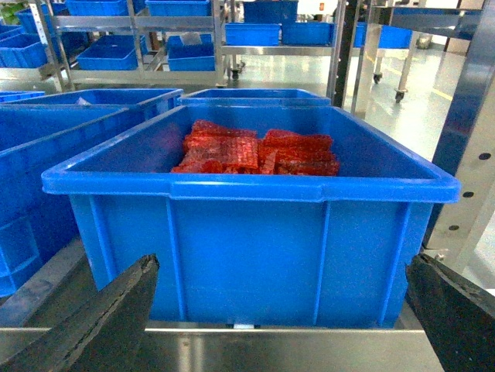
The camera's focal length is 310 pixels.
fingertips to the blue bin @ (253, 249) along approach axis (millimeters):
139
the blue bin @ (253, 249) side-to-side offset (millimeters; positive means left):
11
camera depth of the blue tray @ (33, 228) (millimeters):
377
the blue tray @ (33, 228) horizontal side vs hand:
left
